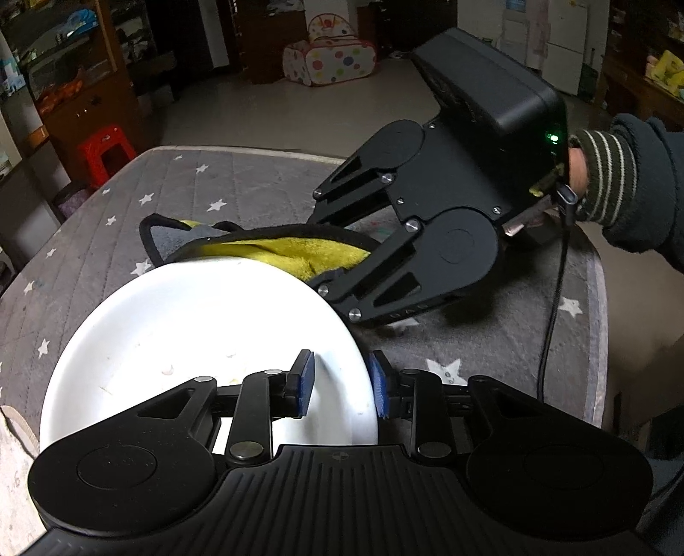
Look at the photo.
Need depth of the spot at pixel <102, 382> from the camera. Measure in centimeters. 16.4
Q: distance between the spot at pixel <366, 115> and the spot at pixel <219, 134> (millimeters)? 1125
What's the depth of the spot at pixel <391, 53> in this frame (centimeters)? 334.4
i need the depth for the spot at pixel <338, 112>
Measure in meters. 2.175
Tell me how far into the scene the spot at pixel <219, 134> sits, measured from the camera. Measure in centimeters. 215.6
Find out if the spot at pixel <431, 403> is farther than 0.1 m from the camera Nope.
